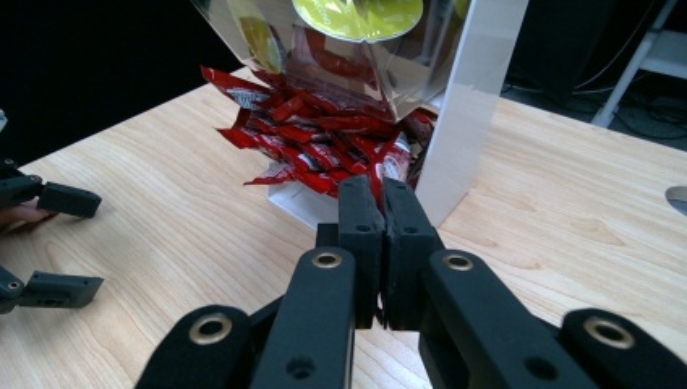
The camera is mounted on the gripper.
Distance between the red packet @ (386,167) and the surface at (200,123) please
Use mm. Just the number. 314
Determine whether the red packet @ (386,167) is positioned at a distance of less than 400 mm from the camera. Yes
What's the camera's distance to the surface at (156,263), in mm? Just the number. 273
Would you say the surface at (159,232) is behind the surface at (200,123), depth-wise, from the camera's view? No
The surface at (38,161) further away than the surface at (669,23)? No
